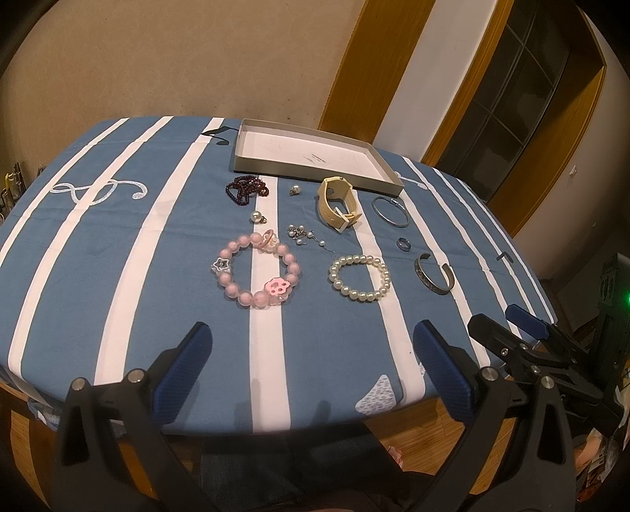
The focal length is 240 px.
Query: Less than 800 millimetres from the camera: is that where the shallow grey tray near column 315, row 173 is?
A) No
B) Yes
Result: B
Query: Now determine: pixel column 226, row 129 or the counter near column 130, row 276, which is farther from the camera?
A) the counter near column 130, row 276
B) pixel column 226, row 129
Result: B
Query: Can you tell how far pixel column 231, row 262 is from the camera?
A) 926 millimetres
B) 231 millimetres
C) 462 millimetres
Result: B
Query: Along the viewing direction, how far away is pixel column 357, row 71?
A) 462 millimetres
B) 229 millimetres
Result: A
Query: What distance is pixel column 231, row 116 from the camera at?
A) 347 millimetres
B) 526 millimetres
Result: B
